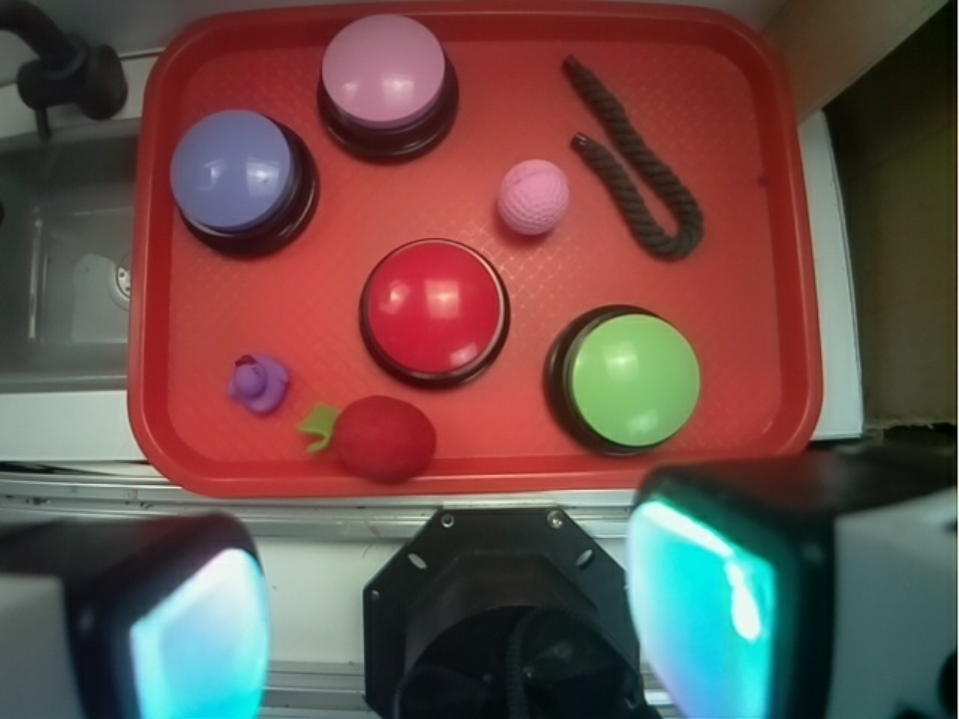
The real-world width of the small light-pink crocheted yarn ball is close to 39 millimetres.
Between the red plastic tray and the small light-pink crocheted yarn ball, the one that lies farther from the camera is the red plastic tray.
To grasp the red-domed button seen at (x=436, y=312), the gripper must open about 80 millimetres.
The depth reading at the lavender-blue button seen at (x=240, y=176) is 269 millimetres.
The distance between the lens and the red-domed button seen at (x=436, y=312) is 262 millimetres.
